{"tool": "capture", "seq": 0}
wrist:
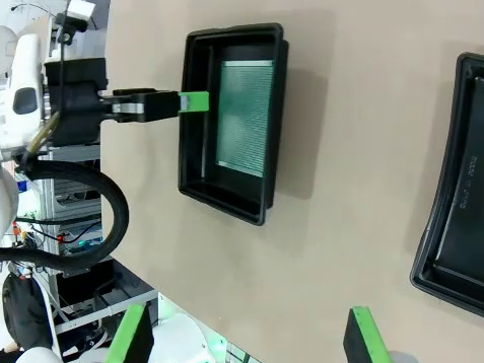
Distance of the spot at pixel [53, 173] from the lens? ~33.4 centimetres
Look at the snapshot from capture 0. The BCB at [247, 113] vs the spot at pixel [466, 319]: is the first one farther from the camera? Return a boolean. true
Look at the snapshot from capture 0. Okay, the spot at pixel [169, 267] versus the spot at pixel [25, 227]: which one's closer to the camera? the spot at pixel [169, 267]
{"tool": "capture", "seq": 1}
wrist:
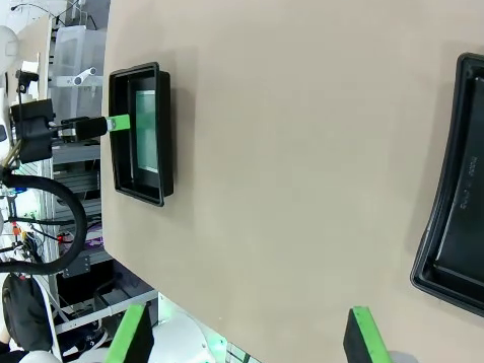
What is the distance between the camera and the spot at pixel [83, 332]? ~211.3 centimetres
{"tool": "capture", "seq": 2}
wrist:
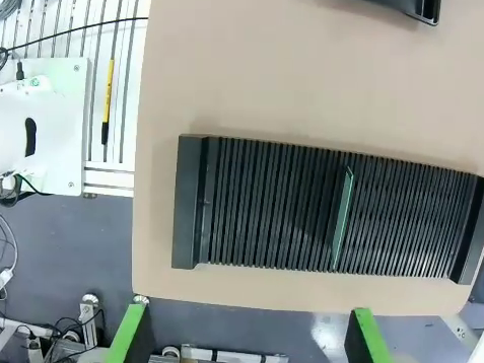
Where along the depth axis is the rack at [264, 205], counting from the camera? ~48.3 centimetres
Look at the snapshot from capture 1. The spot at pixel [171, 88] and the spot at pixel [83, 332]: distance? ~218.8 centimetres
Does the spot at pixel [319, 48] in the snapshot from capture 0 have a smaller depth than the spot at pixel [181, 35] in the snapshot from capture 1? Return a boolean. true
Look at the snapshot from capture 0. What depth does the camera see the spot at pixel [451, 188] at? ~25.2 centimetres
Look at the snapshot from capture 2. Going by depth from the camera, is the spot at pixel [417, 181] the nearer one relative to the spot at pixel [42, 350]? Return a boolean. true
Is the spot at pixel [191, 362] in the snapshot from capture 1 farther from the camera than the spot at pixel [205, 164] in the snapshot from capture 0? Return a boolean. true
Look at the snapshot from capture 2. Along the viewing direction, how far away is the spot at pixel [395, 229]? ~50.2 centimetres
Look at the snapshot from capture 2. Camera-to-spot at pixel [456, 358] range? ~175.5 centimetres
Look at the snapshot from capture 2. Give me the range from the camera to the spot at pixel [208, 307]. ~156.2 centimetres
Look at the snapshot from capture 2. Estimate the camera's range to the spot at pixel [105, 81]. ~58.1 centimetres
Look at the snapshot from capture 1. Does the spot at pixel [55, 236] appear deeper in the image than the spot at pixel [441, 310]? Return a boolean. true
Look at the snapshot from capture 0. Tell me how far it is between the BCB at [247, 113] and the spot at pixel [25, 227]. ~160.7 centimetres
